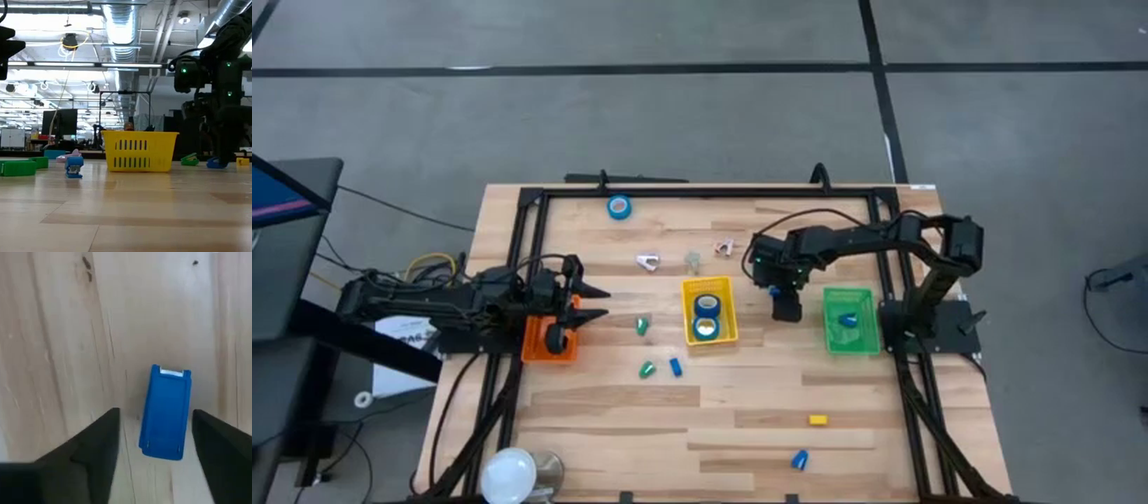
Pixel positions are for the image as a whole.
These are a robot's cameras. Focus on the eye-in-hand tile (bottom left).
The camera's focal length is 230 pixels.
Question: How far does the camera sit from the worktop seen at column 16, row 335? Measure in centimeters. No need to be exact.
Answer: 10cm

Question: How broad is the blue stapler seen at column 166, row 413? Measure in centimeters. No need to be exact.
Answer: 2cm

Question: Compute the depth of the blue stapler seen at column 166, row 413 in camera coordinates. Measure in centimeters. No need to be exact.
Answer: 10cm

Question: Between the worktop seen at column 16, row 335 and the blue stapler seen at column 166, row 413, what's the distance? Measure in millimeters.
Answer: 77mm

